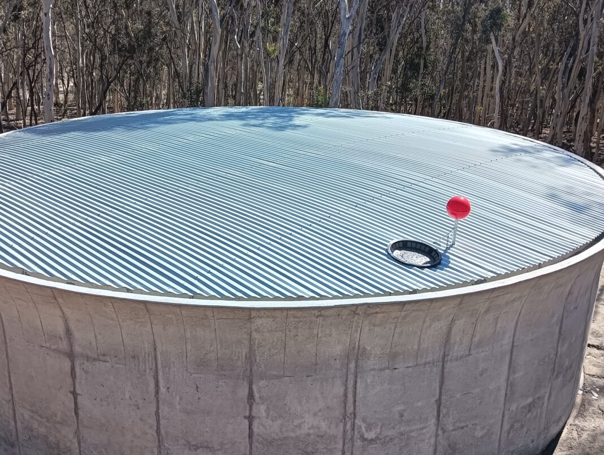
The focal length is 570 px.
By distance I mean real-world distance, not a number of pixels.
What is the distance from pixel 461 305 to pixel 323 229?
1.66 meters

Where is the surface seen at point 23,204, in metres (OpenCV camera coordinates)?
(-3.50, -0.29, 6.90)

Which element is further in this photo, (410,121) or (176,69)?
(176,69)

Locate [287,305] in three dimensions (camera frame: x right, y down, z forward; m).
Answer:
(-0.14, 0.69, 5.11)

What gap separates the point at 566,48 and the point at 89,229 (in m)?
26.0

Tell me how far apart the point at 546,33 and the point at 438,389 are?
28438mm

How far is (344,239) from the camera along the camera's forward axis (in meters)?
6.32

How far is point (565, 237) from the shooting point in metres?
7.02

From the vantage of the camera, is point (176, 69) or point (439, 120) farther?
point (176, 69)

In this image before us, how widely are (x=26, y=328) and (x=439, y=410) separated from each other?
4.44m

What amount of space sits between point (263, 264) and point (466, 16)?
2351 cm

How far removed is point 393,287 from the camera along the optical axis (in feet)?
18.1

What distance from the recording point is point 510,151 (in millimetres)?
10066

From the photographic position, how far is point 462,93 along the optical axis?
31.2 metres

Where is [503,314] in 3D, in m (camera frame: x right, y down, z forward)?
(2.09, 0.91, 6.20)

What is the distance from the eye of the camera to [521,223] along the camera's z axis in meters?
7.22

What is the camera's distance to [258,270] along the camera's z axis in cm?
563

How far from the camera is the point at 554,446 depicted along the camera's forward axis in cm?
773

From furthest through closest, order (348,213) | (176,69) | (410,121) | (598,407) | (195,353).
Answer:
(176,69) > (410,121) > (598,407) > (348,213) > (195,353)

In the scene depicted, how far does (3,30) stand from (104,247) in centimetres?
2313

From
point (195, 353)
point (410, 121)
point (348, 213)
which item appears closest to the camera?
point (195, 353)

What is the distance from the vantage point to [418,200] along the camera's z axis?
24.1ft

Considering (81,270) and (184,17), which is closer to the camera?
(81,270)
